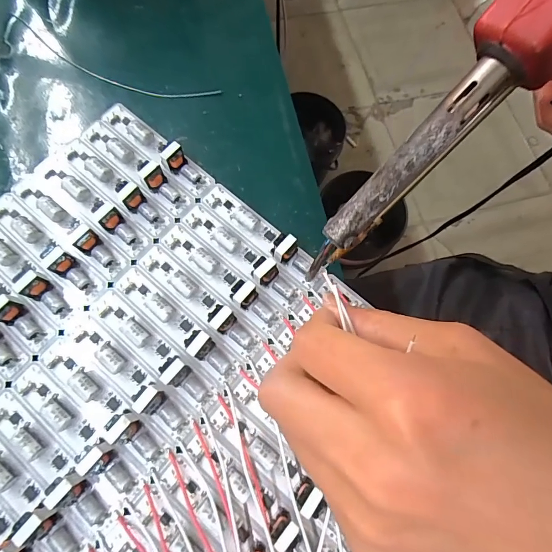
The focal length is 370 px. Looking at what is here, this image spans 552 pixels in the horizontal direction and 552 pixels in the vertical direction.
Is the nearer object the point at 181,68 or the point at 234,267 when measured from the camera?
the point at 234,267

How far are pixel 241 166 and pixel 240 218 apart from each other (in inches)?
1.39

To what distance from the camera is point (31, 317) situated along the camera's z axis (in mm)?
171

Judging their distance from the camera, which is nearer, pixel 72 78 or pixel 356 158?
pixel 72 78

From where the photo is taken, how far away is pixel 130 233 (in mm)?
178

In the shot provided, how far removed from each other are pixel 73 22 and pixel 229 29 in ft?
0.32

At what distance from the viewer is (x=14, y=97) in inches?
8.12

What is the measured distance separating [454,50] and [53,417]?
1.46m

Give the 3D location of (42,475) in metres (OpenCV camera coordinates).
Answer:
(-0.097, 0.083, 0.154)

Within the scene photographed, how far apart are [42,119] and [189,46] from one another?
97 mm

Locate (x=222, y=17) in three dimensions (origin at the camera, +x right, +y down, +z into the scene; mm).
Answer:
(-34, -162, 226)

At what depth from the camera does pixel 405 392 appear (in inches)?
3.87

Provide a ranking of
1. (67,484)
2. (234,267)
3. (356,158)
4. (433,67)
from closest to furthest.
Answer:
(67,484)
(234,267)
(356,158)
(433,67)

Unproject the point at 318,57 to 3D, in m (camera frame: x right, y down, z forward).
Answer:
(0.134, -0.688, 1.141)

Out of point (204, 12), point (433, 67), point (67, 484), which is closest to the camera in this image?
point (67, 484)

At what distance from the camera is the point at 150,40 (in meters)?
0.23

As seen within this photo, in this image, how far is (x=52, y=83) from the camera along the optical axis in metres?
0.21

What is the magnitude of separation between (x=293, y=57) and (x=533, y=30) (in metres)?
1.19

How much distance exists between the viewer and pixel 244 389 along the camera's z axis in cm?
16.8

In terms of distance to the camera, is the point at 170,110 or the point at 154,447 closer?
the point at 154,447

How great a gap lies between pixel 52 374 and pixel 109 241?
6.6cm

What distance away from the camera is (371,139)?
3.523ft

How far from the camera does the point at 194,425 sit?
0.16m
